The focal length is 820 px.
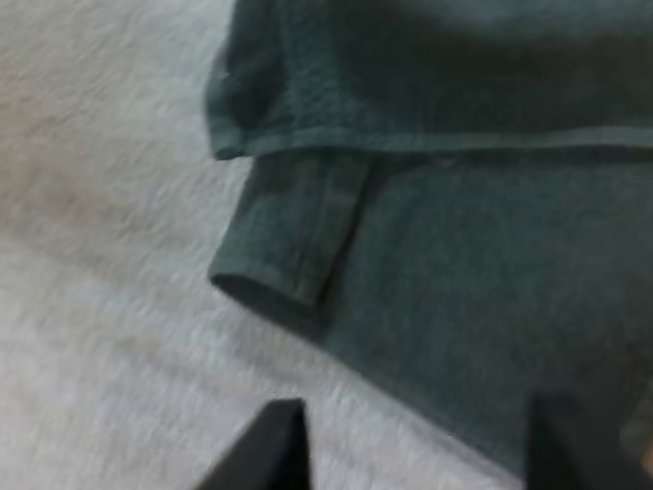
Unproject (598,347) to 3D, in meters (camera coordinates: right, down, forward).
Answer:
(0.110, 0.041, 0.327)

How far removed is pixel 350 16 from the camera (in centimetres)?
36.7

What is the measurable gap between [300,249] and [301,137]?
5.3 cm

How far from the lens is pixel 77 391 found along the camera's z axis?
17.41 inches

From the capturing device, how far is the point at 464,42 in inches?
14.30

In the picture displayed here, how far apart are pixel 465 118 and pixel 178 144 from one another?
0.164 metres

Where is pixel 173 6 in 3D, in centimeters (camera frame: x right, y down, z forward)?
(-8.6, -13.5, 46.9)

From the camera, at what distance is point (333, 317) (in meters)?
0.383

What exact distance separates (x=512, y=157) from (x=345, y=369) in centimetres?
12.3

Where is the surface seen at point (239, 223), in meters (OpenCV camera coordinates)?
(-0.043, -0.011, 0.409)

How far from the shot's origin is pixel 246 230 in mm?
404

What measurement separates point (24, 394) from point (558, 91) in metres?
0.319

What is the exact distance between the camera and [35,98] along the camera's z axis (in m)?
0.499

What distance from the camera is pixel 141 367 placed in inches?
16.86

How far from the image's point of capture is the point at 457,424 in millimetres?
349

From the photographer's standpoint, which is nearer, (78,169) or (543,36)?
(543,36)

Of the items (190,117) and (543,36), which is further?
(190,117)

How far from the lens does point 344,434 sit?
0.371 metres

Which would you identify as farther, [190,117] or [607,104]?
[190,117]

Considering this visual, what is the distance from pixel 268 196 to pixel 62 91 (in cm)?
16.9

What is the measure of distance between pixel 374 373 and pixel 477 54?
0.151 m
